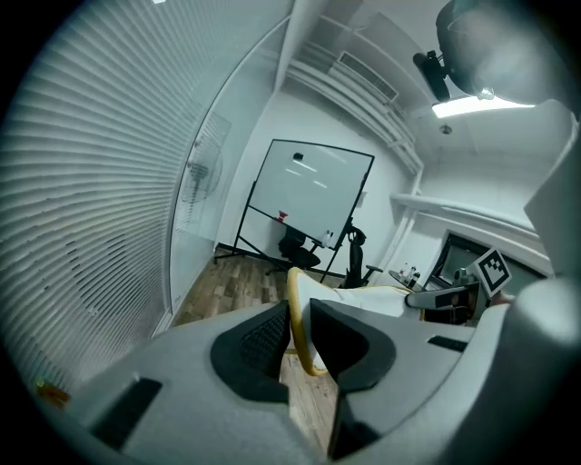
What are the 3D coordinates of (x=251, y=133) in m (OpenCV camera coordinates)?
(-0.590, -1.432, 1.636)

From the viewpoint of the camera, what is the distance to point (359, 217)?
95.94 inches

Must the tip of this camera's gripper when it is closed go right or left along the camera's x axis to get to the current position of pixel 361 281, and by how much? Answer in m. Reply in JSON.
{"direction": "right", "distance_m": 0.625}

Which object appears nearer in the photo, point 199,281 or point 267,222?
point 199,281

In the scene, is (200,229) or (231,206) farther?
(231,206)

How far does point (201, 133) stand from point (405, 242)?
3486mm

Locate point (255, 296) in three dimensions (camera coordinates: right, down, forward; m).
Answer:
(-0.386, 0.640, 1.290)

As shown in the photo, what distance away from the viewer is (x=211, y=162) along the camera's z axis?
2.734 ft

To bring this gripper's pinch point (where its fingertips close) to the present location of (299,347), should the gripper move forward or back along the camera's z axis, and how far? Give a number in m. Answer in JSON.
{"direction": "back", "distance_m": 0.030}

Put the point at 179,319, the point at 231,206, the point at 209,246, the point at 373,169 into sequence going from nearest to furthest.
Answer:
1. the point at 179,319
2. the point at 209,246
3. the point at 231,206
4. the point at 373,169

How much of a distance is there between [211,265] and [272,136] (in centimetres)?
191.7

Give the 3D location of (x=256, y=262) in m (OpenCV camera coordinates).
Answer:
(-0.560, 0.429, 2.001)

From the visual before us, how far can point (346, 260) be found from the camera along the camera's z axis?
2506 mm

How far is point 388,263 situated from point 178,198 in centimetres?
332.7

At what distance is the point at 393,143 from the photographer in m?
1.852

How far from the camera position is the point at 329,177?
1182 millimetres

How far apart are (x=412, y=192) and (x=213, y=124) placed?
3.377m

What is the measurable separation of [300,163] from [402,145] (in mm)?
2213

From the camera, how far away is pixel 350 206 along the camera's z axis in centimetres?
108.4

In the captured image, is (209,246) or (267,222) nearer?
(209,246)

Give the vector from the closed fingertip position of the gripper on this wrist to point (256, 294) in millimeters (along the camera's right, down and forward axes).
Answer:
(-393, 582, 1214)

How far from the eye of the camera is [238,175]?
173.3cm

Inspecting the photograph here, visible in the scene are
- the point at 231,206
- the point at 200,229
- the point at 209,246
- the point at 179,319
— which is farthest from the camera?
the point at 231,206

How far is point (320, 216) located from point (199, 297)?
4.126 feet

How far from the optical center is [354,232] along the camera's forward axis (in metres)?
1.293

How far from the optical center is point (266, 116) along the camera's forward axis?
5.278 feet

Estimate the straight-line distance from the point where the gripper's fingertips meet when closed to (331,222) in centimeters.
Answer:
110.2
